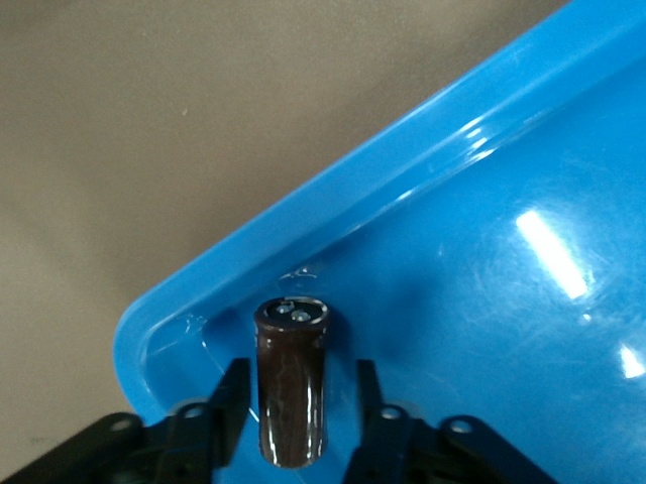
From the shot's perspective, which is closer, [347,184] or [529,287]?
[347,184]

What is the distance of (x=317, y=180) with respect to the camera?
12.0 cm

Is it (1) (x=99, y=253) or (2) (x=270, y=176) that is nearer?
(2) (x=270, y=176)

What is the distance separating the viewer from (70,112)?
16.5cm

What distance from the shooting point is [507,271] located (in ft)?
0.465

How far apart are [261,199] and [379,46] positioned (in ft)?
0.231

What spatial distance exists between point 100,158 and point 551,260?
185mm

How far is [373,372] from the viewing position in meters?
0.147

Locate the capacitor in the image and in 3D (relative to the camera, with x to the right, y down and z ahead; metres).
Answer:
(291, 378), at (-0.013, 0.048, 0.141)

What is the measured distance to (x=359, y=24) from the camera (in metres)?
0.134

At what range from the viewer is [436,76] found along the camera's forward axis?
0.436ft

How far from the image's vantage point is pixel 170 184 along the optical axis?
6.46 inches

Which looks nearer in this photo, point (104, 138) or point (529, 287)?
point (529, 287)

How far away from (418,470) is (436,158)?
8.9 cm

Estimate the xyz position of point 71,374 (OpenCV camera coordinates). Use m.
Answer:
(-0.135, 0.068, 0.204)

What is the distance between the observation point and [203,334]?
6.74 inches

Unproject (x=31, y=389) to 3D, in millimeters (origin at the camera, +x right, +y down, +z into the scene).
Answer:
(-162, 79, 213)

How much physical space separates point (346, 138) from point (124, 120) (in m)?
0.094
